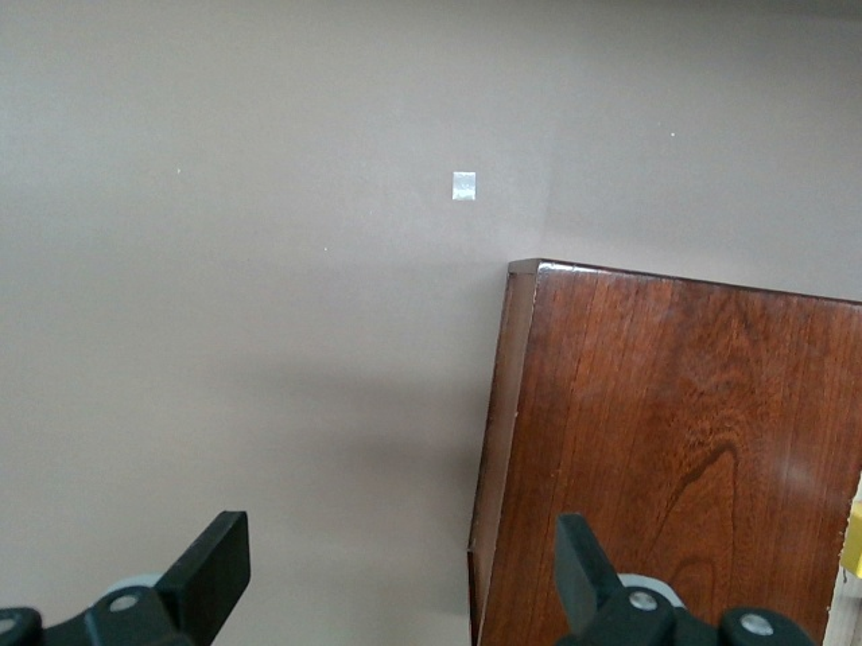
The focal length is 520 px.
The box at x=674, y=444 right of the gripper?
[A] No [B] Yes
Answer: B
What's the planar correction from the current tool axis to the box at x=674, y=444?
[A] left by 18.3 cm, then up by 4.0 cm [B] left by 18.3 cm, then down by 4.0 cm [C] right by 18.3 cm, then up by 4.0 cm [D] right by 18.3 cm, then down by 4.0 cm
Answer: D
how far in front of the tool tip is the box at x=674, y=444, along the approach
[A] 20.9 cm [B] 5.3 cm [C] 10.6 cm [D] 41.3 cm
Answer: A
